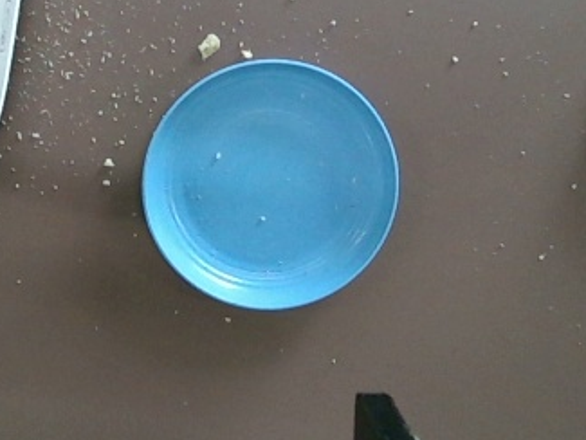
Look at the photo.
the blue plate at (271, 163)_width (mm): 196
